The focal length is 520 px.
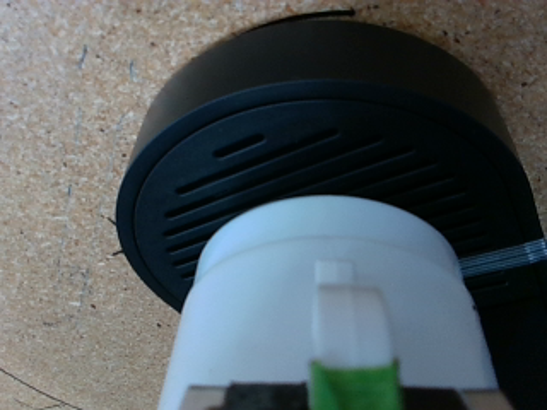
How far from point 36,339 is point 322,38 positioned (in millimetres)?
219

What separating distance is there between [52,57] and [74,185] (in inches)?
2.00

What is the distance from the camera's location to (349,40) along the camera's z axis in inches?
4.90

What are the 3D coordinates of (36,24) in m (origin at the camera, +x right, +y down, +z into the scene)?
(-0.065, -0.047, 0.138)

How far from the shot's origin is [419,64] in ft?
0.41

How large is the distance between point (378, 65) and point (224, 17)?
4.3cm

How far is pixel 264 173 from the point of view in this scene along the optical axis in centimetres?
13.3

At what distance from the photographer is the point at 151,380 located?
11.49 inches

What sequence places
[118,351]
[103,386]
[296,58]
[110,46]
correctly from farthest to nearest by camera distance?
[103,386] > [118,351] > [110,46] > [296,58]

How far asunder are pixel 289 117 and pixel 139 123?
62mm

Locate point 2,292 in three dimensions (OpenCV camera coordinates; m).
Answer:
(-0.124, 0.039, 0.233)

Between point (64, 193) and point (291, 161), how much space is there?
0.10 metres

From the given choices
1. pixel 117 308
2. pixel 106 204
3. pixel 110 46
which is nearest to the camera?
pixel 110 46

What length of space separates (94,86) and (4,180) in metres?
0.06

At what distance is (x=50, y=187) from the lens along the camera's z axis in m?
0.18

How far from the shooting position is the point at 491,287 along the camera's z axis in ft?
0.54

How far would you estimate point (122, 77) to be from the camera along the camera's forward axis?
0.15 metres

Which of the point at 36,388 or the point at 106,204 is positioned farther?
the point at 36,388

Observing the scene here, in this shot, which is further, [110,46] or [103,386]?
[103,386]

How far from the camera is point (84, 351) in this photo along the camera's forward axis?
27.1 centimetres

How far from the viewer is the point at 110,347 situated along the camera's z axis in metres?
0.27

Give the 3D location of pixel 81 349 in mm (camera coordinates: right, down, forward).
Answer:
(-103, 74, 269)
